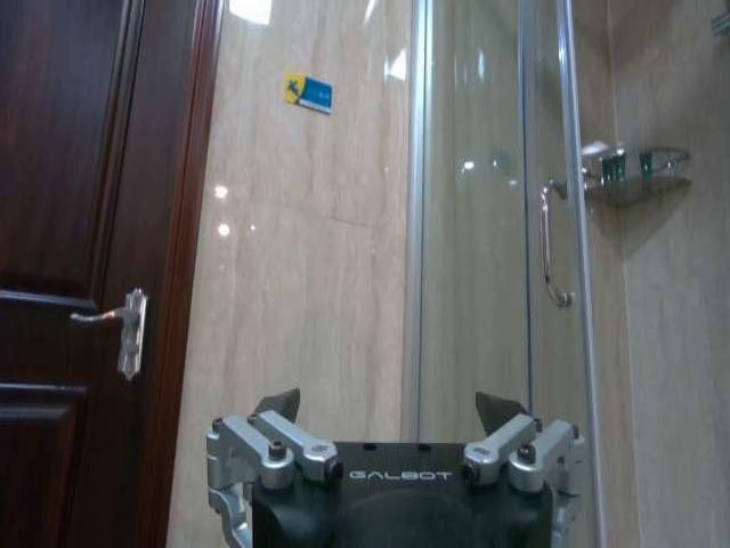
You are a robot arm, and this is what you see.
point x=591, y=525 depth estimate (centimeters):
50.5
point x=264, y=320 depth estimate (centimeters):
82.1
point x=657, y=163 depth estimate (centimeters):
119.2
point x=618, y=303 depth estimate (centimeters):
125.6
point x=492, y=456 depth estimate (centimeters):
12.5
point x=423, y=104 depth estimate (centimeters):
103.5
